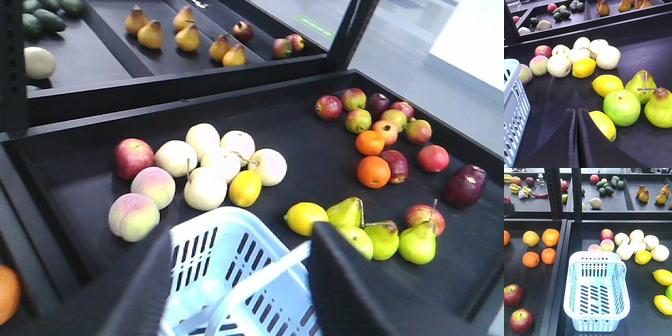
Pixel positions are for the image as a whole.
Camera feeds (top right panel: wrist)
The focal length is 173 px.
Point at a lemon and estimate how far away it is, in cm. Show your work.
Location: (604, 125)
Edge pixels: (594, 111), (615, 137)
Apparent size = sqrt((615 - 594)^2 + (137 - 111)^2) = 33 px
Physical size ≈ 7.0 cm
Distance = focal length * physical size / apparent size = 173 * 7.0 / 33 = 36.7 cm
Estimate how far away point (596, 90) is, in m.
0.479
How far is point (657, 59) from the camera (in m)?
0.594
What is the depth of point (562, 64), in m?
0.583
